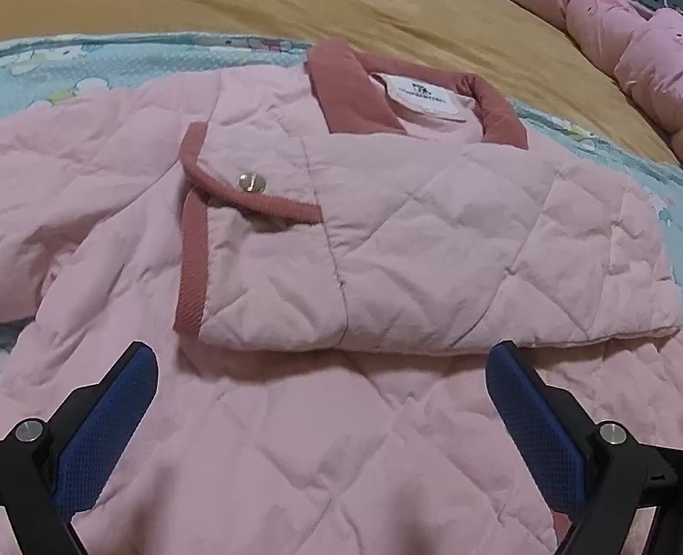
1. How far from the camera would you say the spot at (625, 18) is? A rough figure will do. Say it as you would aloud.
Seventy-two centimetres.
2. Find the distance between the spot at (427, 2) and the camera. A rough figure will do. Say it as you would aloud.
Sixty-nine centimetres.
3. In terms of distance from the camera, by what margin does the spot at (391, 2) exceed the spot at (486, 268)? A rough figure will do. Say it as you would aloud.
Forty centimetres.
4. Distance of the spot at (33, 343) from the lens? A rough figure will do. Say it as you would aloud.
Fifteen centimetres.
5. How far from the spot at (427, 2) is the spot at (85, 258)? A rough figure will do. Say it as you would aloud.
Eighty-two centimetres.
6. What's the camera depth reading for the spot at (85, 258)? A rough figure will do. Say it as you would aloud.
Eighteen centimetres.
